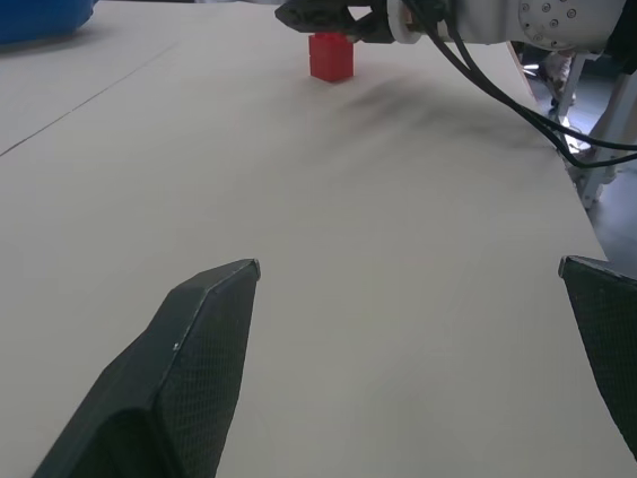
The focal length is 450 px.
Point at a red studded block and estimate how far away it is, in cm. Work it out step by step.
Position in the image: (330, 49)
Opposite edges: (310, 57), (352, 57)
Size in pixels = 352 - 310 = 42 px
Actual size ~ 3.8 cm
Depth = focal length * actual size / size in pixels = 450 * 3.8 / 42 = 40.7 cm
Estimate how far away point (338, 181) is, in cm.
27.0
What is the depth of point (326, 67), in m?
0.390
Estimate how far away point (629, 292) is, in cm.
7.8
